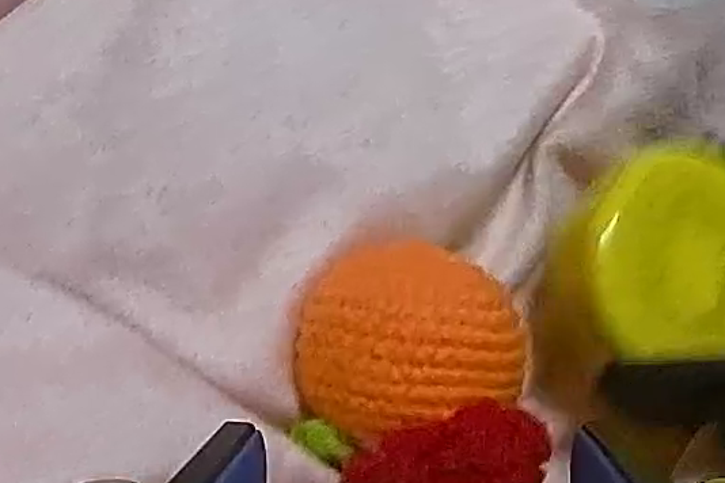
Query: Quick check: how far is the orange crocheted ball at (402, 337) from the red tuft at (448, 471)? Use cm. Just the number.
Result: 2.5
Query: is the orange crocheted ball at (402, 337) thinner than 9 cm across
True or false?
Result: true
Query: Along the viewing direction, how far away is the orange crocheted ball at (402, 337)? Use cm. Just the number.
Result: 17.9
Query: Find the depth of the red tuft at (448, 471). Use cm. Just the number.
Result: 17.0
